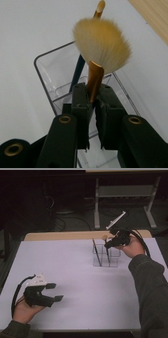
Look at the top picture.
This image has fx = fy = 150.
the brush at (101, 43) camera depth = 8.4 centimeters
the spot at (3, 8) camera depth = 28.6 centimeters
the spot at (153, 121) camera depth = 22.7 centimeters
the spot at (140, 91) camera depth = 24.0 centimeters
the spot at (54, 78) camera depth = 23.9 centimeters
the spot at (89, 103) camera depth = 9.2 centimeters
